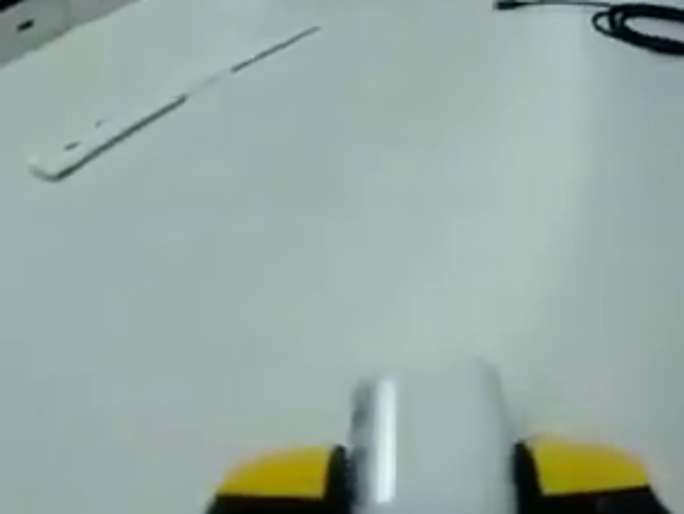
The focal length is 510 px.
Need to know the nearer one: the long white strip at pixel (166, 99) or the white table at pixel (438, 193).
the white table

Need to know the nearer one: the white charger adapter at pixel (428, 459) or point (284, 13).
the white charger adapter at pixel (428, 459)

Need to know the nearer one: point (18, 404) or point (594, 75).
point (18, 404)

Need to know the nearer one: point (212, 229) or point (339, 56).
point (212, 229)

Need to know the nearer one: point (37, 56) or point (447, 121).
point (447, 121)

